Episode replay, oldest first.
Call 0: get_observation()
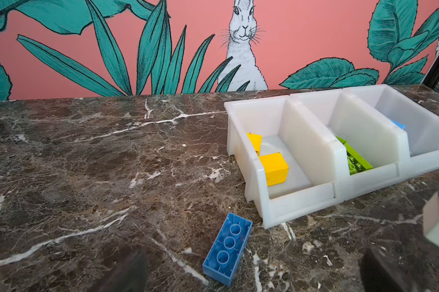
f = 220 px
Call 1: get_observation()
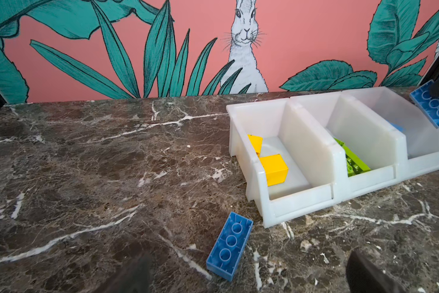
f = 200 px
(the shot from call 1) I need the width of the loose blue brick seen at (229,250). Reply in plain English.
Roughly 33 mm.
